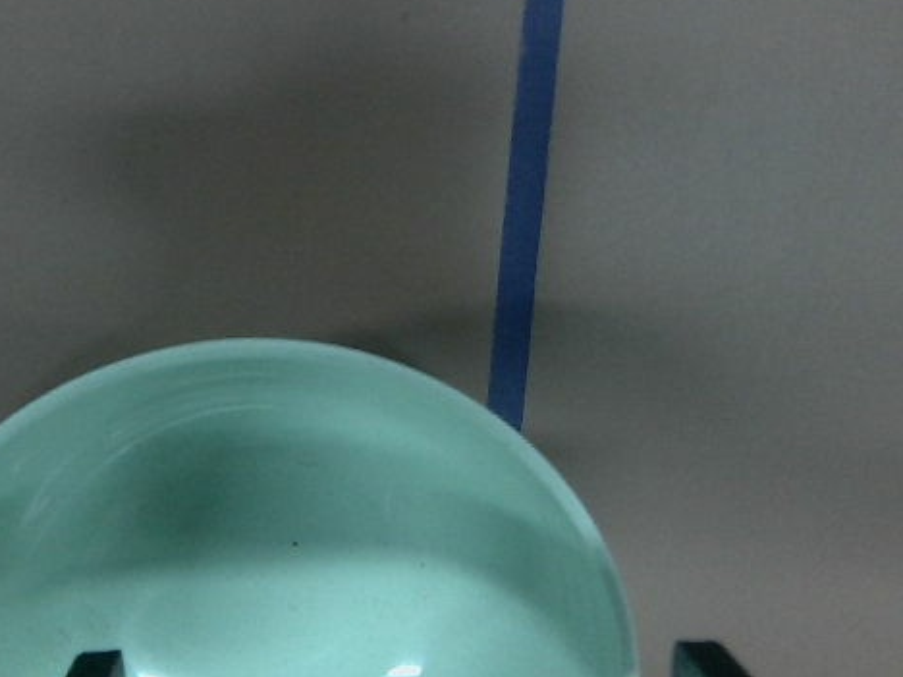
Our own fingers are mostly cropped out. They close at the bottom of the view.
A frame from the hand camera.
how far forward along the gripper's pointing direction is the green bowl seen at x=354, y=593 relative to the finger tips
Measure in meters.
roughly 0.064 m

